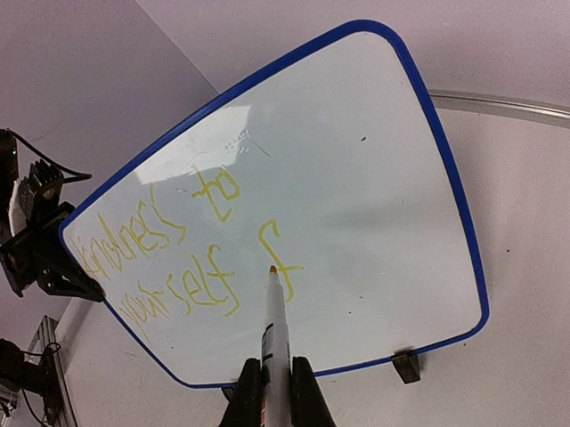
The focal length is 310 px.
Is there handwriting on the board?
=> Yes, there is.
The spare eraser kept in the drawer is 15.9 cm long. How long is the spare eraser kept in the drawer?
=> The spare eraser is 15.9 cm long.
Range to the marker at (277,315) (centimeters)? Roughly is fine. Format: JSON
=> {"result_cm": 11}
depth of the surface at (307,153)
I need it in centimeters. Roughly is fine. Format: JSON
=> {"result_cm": 16}
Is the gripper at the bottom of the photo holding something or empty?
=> It is holding a marker.
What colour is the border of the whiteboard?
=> The border of the whiteboard is blue.
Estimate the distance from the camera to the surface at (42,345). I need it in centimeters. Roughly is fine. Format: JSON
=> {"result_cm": 56}
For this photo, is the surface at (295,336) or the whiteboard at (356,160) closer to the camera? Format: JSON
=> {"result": "whiteboard at (356,160)"}
